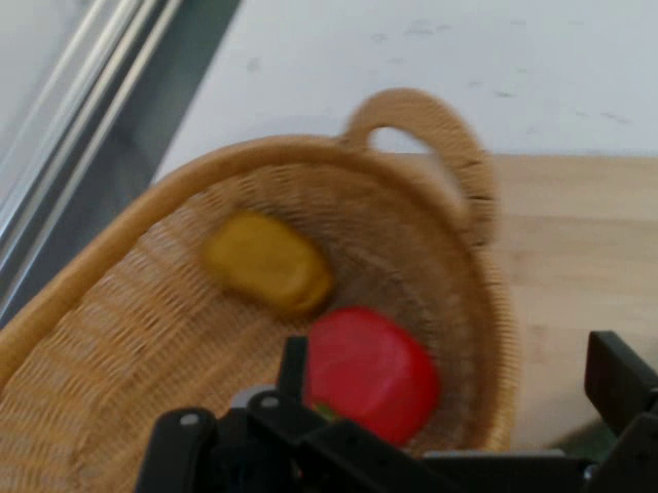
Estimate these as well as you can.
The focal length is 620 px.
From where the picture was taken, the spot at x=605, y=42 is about 46 cm away.
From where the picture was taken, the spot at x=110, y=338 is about 42 cm away.
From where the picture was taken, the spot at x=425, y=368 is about 33 cm away.
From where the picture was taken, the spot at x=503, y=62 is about 47 cm away.
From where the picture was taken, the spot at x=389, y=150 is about 47 cm away.
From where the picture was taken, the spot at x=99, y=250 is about 39 cm away.
